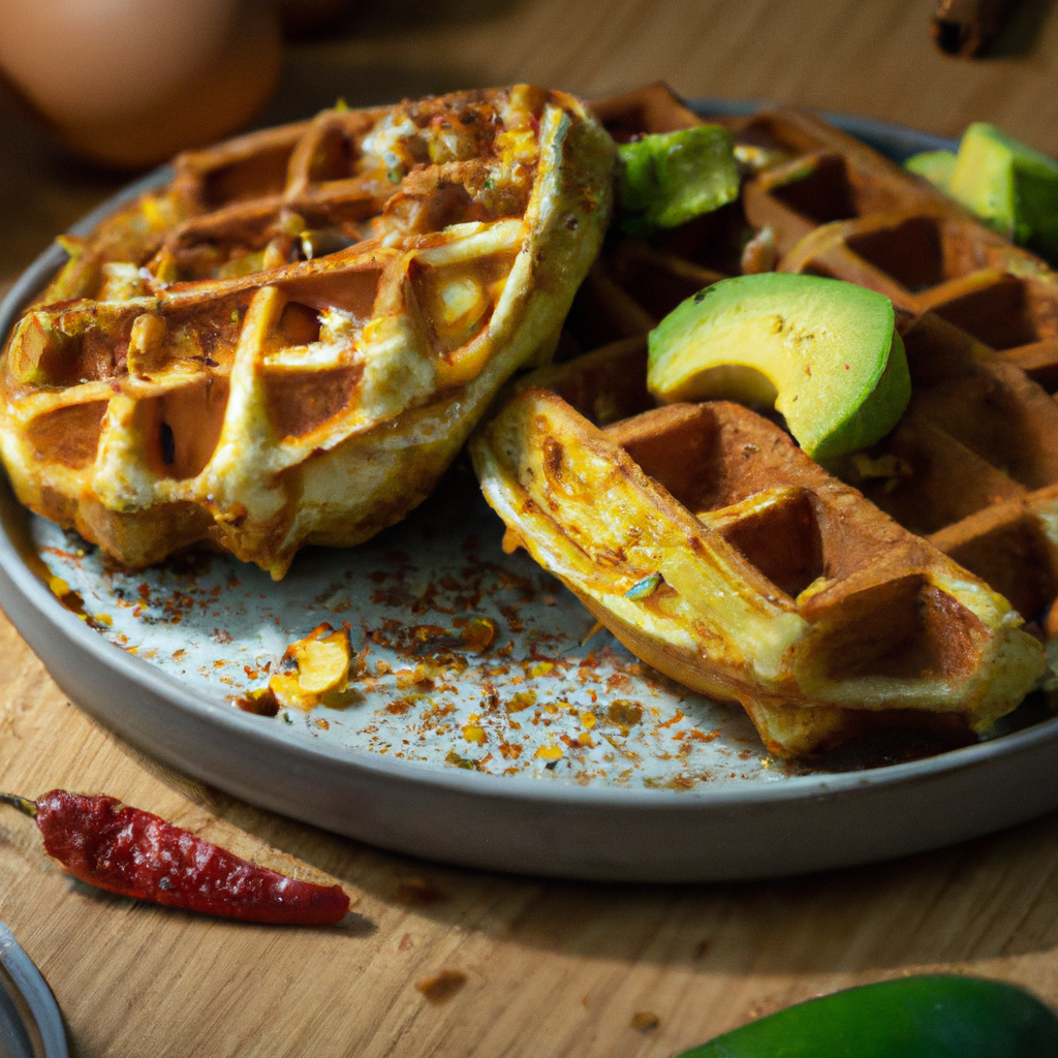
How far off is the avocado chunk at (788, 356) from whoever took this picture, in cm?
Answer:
Approx. 30.5 cm.
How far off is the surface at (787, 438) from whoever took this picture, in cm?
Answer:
Approx. 30.9 cm.
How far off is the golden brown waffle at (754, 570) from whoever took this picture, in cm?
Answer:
Approx. 28.9 cm.
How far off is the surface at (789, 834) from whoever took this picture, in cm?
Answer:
Approx. 28.3 cm.
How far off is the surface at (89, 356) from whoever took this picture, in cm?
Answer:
Approx. 32.4 cm.
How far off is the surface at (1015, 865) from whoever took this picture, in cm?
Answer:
Approx. 29.3 cm.
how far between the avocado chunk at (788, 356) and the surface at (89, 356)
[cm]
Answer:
Approx. 12.3 cm.
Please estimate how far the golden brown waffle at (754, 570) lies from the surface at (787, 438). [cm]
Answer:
Approx. 3.1 cm.
